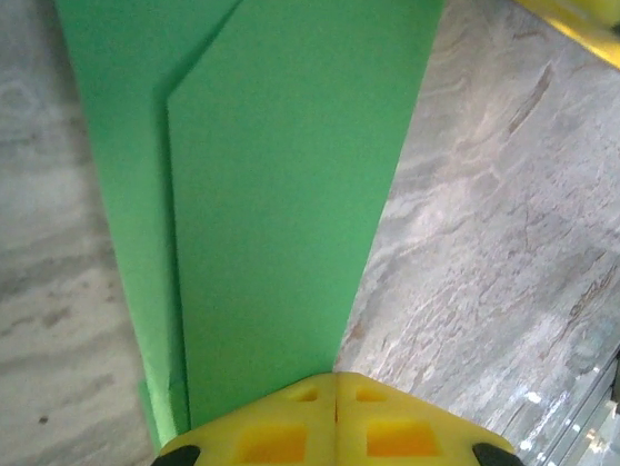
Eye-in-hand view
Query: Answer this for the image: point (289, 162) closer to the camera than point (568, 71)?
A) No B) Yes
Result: B) Yes
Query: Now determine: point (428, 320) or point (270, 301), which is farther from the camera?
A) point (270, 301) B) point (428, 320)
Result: B) point (428, 320)
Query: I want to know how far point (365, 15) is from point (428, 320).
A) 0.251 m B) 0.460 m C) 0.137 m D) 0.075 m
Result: D) 0.075 m
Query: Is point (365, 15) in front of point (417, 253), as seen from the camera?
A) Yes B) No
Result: A) Yes
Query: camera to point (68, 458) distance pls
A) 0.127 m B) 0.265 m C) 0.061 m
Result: C) 0.061 m
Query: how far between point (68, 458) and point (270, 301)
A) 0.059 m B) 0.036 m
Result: B) 0.036 m
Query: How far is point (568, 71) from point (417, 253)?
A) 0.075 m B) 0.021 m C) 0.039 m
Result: A) 0.075 m
